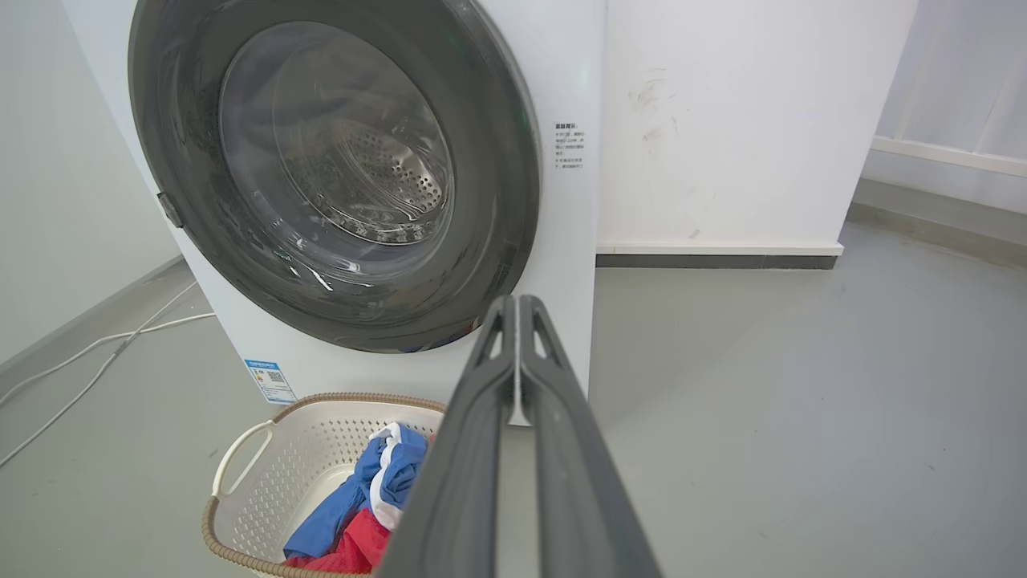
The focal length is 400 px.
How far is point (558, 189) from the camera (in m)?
0.44
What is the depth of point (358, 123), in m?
0.48
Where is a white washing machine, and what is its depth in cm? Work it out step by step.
Location: (362, 133)
Opposite edges: (156, 201), (596, 201)
Size in pixels = 596 − 156 = 440 px
True size ≈ 54.5 cm
Distance = focal length × true size / size in pixels = 400 × 54.5 / 440 = 49.5 cm
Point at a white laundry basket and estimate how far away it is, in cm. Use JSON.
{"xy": [318, 432], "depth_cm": 62.9}
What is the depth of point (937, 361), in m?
0.76
